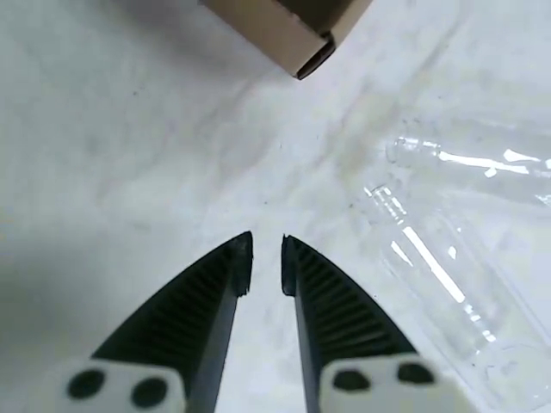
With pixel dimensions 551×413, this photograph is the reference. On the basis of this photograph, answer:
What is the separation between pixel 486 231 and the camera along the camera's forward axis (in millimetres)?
194

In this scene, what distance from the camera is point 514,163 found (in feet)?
0.63

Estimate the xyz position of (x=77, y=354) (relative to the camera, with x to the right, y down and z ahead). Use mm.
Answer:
(-83, 66, 170)

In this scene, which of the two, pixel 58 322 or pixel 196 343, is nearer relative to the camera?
pixel 196 343

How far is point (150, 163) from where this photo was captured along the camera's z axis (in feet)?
0.55

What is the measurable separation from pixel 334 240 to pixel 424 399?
0.11 metres

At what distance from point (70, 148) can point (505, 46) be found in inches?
8.02

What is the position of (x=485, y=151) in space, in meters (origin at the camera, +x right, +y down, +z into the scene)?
(0.104, -0.024, 0.190)

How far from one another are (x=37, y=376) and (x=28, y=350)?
0.040 feet

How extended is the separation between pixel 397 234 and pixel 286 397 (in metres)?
0.09

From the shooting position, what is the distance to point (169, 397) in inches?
2.75

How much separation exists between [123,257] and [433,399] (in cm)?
13.5

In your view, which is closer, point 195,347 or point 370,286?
point 195,347

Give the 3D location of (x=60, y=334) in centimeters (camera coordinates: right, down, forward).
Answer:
(-9.0, 5.7, 16.8)

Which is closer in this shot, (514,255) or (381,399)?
(381,399)

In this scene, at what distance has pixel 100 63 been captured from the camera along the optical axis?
0.16 m

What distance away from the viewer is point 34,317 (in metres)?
0.17

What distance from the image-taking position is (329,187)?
0.591 ft

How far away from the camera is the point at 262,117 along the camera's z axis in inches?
6.79

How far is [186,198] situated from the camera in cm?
17.1

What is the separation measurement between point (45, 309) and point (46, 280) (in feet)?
0.04
